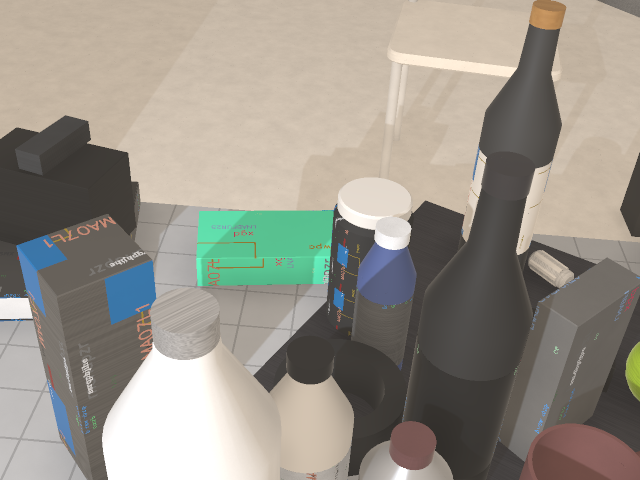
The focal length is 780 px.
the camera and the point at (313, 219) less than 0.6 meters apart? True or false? false
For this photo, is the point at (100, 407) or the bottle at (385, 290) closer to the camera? the point at (100, 407)
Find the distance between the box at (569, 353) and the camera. ~0.582 meters
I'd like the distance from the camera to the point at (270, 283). ~0.835 meters
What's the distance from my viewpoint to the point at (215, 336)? ~0.341 meters
